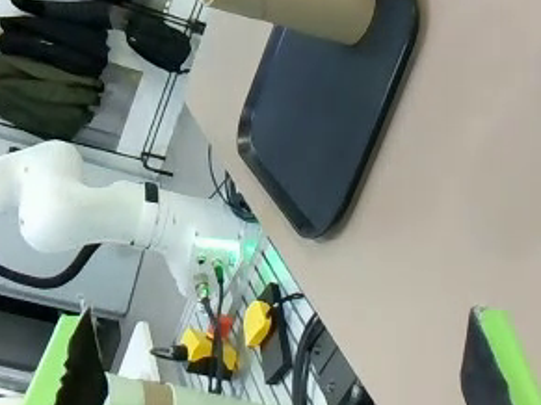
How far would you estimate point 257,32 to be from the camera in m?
0.96

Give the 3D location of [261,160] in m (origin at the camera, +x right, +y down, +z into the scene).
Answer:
(-0.011, -0.050, 0.820)

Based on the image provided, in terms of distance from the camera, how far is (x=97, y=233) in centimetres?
110.0

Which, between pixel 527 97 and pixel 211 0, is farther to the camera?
pixel 211 0

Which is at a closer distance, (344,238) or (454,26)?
(454,26)

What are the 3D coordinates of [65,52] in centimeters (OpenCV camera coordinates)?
(-125.7, -90.2, 394.3)

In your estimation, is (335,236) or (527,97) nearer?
(527,97)

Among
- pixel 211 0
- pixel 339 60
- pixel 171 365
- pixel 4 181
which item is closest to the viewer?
pixel 211 0

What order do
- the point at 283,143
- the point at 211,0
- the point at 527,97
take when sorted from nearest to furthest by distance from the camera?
the point at 527,97, the point at 211,0, the point at 283,143

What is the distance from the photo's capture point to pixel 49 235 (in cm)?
106.3

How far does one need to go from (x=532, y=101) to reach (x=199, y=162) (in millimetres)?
3622

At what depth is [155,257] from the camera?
460.9cm

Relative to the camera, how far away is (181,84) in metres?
4.53

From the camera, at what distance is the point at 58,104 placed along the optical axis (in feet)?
13.35

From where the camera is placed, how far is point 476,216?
17.78 inches

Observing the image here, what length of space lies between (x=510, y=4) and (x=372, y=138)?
0.581ft

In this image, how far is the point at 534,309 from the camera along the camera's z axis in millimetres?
383

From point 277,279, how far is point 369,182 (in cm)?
47.1

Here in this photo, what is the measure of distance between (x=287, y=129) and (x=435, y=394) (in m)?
0.40

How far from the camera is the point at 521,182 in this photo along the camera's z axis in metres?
0.42

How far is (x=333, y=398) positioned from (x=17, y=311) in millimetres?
5153

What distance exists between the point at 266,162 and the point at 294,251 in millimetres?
153

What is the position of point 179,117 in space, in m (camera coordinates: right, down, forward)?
(-0.628, -0.578, 4.603)
